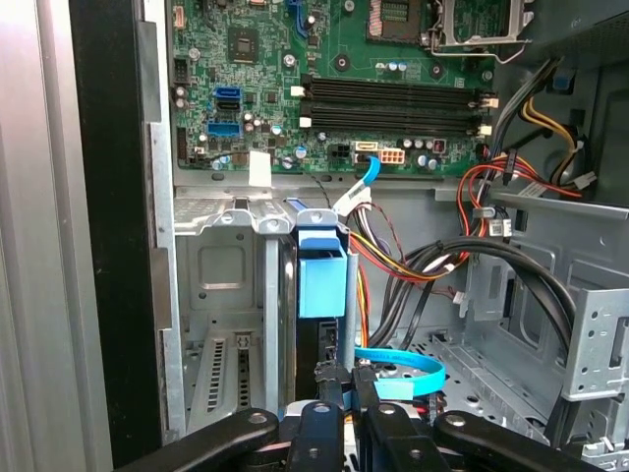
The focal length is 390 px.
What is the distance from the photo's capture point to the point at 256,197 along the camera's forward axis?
30.2 cm

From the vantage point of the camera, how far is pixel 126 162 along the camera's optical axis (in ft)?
0.421

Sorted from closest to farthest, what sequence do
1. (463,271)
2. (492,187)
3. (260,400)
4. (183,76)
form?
1. (260,400)
2. (183,76)
3. (492,187)
4. (463,271)

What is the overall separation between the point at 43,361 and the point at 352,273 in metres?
0.279

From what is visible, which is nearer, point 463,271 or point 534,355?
point 534,355

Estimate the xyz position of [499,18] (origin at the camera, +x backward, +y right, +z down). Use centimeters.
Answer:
(-28.7, 13.8, -16.6)

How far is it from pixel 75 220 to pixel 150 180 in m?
0.196

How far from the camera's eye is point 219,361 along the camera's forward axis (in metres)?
0.277

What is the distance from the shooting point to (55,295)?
0.298 metres

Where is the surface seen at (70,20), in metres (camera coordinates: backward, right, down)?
(-0.118, -0.075, -0.068)

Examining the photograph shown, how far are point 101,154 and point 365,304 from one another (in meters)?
0.190

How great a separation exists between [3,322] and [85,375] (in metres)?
0.073

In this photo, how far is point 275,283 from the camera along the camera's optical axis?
0.168 metres

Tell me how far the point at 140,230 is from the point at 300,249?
62 mm

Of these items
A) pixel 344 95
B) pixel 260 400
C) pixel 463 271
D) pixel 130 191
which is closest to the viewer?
pixel 130 191

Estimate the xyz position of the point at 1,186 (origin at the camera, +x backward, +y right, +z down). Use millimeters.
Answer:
(-276, -225, -39)

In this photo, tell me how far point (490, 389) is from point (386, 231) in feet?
0.465

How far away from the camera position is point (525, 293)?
341mm

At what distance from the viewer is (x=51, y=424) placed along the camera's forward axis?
31.9 cm

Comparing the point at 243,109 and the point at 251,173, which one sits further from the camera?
the point at 243,109

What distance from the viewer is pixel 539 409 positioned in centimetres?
25.7

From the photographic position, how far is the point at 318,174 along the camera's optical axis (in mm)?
305

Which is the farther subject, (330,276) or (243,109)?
(243,109)
